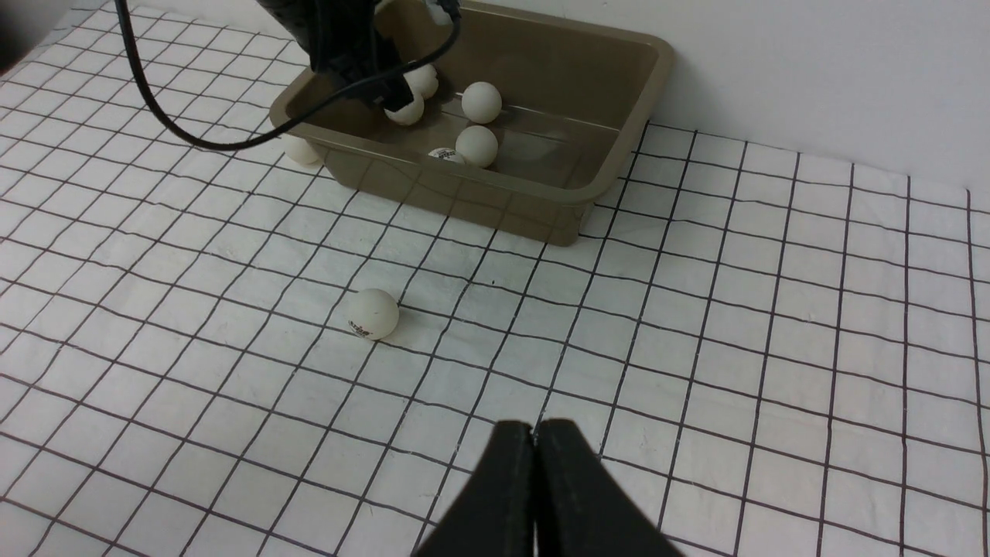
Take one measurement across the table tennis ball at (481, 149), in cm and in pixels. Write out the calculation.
Actual span ~ 4.0 cm
Edges: (463, 130), (493, 161)
Span in the image = sqrt((493 - 463)**2 + (161 - 130)**2) = 43 px
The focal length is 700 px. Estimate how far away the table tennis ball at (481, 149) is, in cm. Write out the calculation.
Distance from the camera = focal length * actual span / span in the image = 700 * 4.0 / 43 = 65.1 cm
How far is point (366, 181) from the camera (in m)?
0.633
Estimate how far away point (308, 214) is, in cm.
64.6
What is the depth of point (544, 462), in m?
0.099
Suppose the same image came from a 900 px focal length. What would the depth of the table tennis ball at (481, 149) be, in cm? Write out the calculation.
Distance from the camera = focal length * actual span / span in the image = 900 * 4.0 / 43 = 83.7 cm
